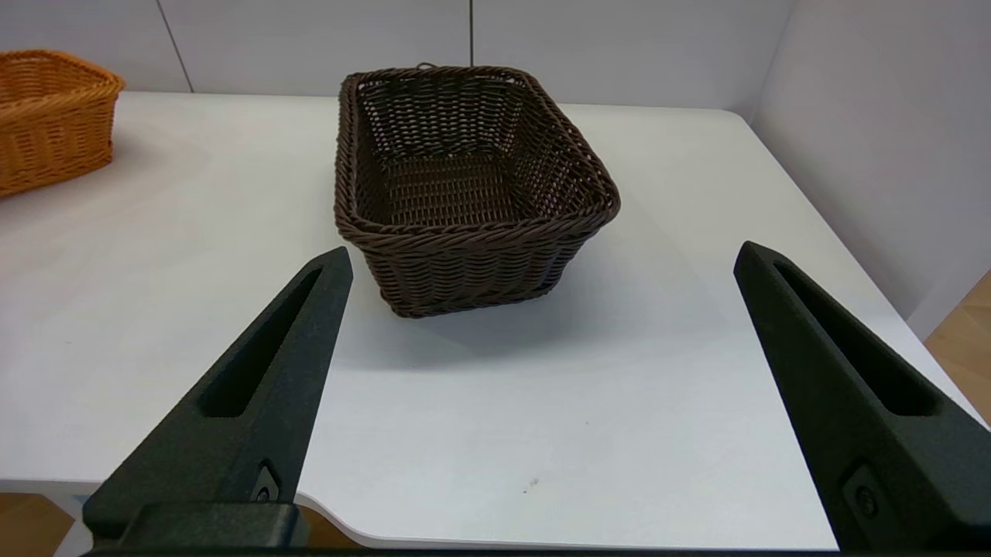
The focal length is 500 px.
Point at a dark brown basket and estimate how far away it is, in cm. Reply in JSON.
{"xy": [476, 194], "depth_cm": 52.0}
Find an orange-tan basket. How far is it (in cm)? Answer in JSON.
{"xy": [73, 149], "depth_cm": 53.5}
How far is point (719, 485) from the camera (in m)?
0.283
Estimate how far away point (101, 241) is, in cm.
46.2
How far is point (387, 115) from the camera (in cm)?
53.3
